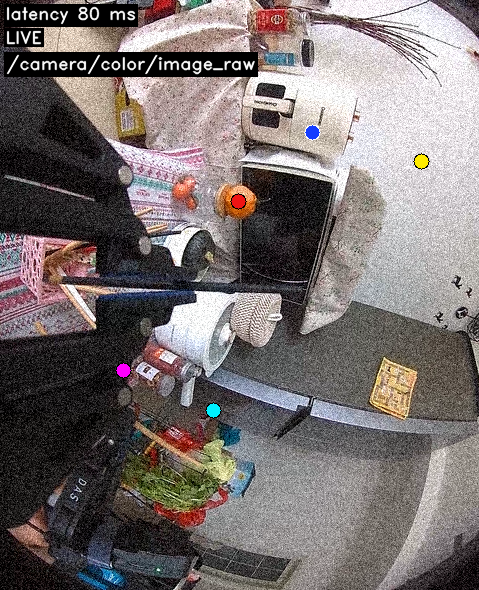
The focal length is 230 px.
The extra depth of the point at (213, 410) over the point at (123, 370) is 109.1 centimetres.
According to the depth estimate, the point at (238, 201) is 48.6 centimetres from the camera.
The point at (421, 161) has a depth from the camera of 54.9 centimetres.
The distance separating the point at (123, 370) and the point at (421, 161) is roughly 96.6 centimetres.
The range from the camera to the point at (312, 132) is 46.8 centimetres.
